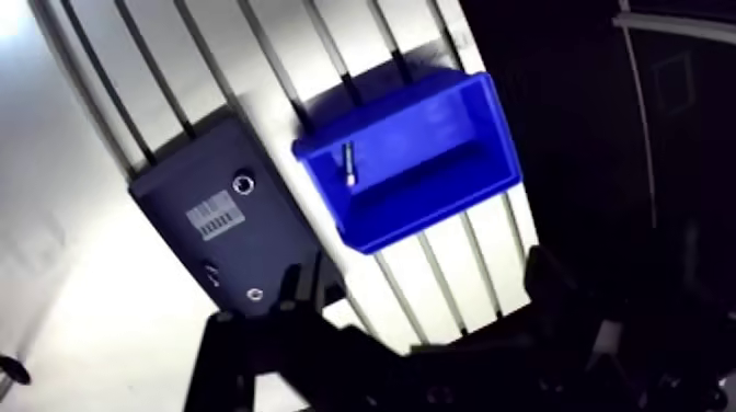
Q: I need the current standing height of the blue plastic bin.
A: 7.4 centimeters.
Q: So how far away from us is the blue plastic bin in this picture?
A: 40.1 centimeters.
